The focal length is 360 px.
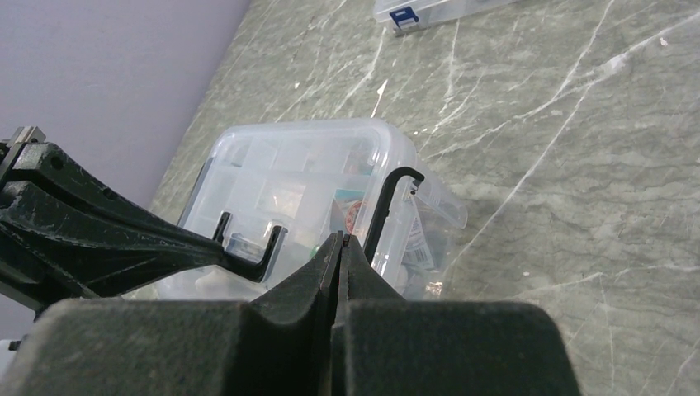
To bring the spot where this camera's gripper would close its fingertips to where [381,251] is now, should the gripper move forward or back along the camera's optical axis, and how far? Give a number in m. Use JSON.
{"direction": "forward", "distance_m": 0.047}

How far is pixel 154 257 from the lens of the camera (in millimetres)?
231

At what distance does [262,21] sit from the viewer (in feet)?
2.411

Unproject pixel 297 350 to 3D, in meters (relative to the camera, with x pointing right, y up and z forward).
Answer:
(-0.008, -0.021, 0.049)

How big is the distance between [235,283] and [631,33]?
367 millimetres

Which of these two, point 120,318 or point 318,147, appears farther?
point 318,147

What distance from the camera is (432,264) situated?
30.7 centimetres

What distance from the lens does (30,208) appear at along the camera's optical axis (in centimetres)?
17.4

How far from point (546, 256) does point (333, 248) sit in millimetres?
202

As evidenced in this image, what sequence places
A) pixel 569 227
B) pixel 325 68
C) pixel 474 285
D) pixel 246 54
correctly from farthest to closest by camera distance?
1. pixel 246 54
2. pixel 325 68
3. pixel 474 285
4. pixel 569 227

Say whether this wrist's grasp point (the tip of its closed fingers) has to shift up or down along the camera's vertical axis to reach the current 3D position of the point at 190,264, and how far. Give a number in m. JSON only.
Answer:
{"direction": "down", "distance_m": 0.028}

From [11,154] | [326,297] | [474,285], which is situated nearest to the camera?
[326,297]

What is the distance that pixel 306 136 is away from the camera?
0.259 metres

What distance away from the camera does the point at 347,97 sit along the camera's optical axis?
468mm

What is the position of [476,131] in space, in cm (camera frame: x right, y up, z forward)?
(11.2, 6.1, 33.4)

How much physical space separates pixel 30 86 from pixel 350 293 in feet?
2.553

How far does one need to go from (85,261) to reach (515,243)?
290 millimetres

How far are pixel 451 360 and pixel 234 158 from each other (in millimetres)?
314

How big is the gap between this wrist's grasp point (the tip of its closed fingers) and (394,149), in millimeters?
80

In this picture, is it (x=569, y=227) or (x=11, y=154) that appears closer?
(x=11, y=154)

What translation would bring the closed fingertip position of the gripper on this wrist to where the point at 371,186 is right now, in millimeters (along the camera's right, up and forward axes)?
(14, 24, 60)

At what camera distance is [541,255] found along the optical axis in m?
0.262

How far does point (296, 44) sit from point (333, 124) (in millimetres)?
425

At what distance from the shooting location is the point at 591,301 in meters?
0.233

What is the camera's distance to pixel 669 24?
26.9 centimetres

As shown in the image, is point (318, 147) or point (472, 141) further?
point (472, 141)

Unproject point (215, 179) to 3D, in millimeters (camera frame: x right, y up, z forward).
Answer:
(-129, 15, 326)
